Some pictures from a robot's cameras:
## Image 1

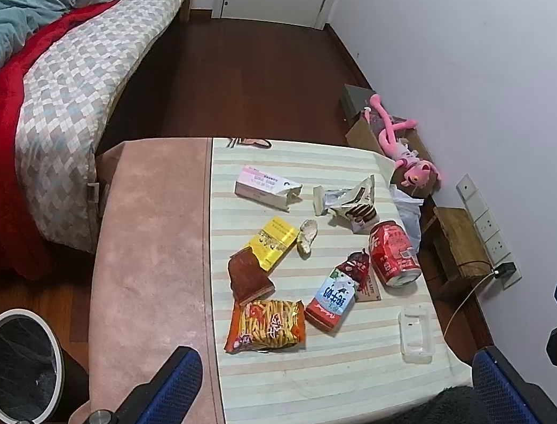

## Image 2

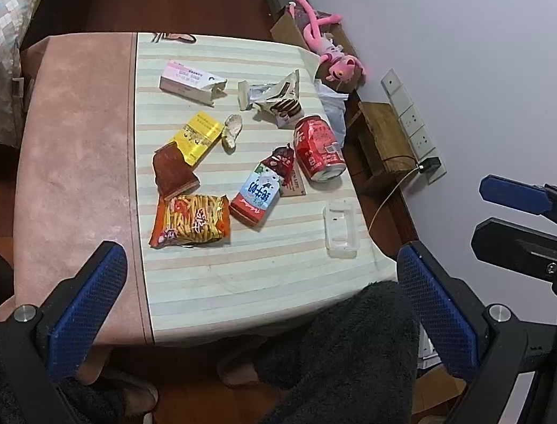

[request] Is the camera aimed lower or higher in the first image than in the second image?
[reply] Higher
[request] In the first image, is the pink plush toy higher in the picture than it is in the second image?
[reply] No
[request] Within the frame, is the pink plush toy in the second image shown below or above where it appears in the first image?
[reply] Above
